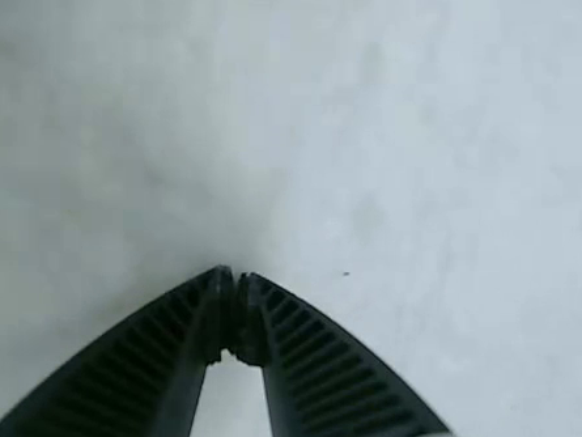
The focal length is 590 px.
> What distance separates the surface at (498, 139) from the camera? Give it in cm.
14.2 cm
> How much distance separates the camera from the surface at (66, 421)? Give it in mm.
86 mm
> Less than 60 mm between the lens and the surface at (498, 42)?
No
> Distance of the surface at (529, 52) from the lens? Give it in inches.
5.5 in
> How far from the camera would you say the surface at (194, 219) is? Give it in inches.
5.1 in
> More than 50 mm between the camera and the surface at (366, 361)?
Yes
